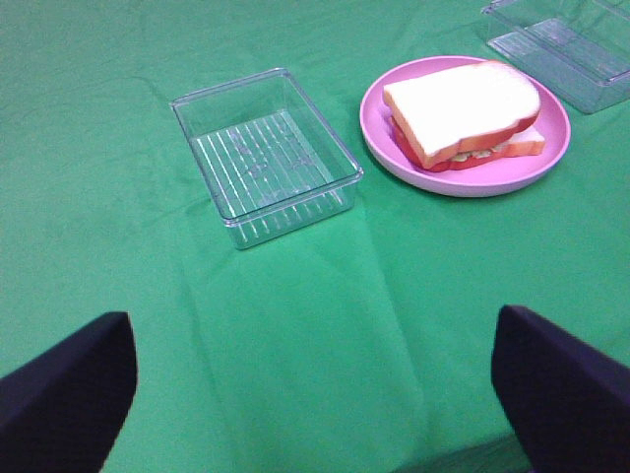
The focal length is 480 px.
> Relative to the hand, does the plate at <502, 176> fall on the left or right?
For the plate at <502, 176>, it's right.
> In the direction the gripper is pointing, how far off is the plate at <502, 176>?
Estimated 0.355m.
